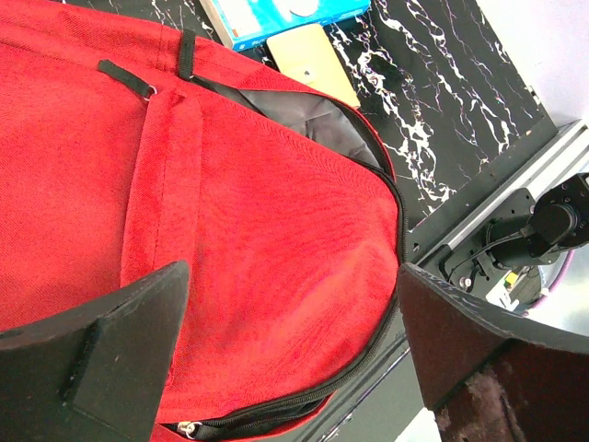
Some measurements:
gripper axis vs the book at <244, 23>: inside 30 mm?
1: Yes
2: No
2: No
With 580 mm more along my pointing direction, would I still be short of the book at <244, 23>?
1: Yes
2: No
2: No
The bag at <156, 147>: how far in front of the fingers, along the direction the hand points?
1: 201 mm
2: 131 mm
2: 131 mm
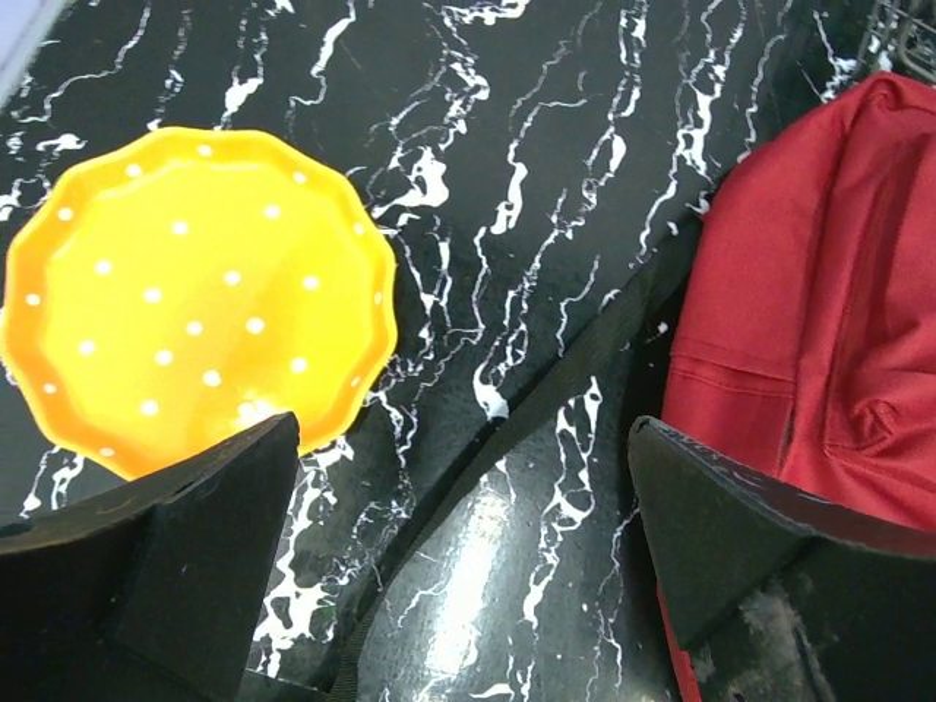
With 140 mm more along my pointing direction, would I still be short of the red bag fabric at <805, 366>?
1: No
2: Yes
1: No
The black strap: how far in front of the fingers, along the direction the hand points?
1: 195 mm
2: 121 mm
1: 195 mm
